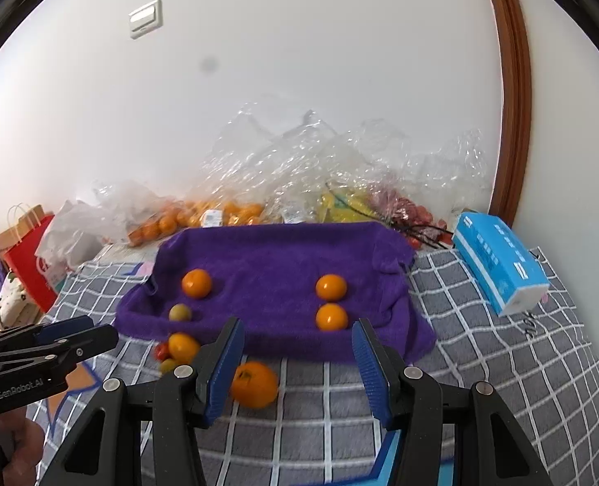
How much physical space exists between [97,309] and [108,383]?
372mm

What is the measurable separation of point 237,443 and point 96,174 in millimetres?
721

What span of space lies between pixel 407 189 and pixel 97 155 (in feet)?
2.455

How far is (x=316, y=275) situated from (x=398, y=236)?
0.444 ft

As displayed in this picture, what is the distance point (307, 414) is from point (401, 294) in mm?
153

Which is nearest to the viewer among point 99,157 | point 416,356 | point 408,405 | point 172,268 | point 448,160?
point 408,405

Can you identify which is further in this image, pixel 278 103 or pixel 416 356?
pixel 278 103

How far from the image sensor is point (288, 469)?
0.141 meters

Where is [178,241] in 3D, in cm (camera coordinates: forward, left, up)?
(39.3, 20.3, 0.5)

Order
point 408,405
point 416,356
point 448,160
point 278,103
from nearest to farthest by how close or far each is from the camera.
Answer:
point 408,405, point 416,356, point 448,160, point 278,103

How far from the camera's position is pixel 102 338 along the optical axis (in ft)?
0.414

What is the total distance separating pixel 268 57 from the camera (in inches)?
15.14

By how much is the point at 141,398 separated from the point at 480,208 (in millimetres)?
688

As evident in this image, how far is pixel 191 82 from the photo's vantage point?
1.342 ft

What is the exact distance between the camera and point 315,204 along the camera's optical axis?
1.402 feet

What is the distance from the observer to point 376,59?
37.3 cm

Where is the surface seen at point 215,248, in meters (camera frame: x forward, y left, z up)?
(0.406, 0.139, -0.008)

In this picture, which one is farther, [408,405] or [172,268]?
[172,268]

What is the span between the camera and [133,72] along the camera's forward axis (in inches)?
15.05

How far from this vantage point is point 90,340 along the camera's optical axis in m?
0.114

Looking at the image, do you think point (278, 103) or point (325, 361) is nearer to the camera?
point (325, 361)

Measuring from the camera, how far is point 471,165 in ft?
1.212

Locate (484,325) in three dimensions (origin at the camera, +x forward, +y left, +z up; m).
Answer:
(0.226, -0.217, -0.092)
